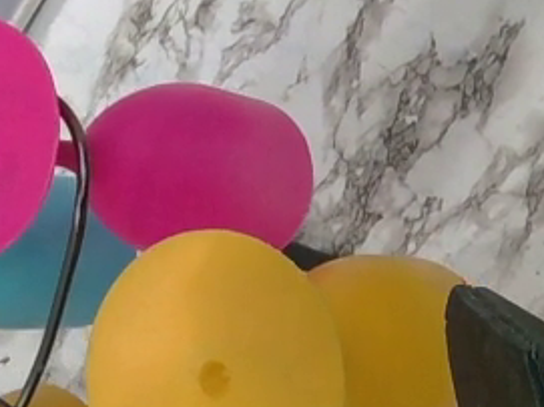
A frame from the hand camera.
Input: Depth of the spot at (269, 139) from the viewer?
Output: 35.4 centimeters
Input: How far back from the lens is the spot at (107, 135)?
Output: 30.1 centimeters
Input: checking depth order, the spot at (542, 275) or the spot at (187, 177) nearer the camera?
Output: the spot at (187, 177)
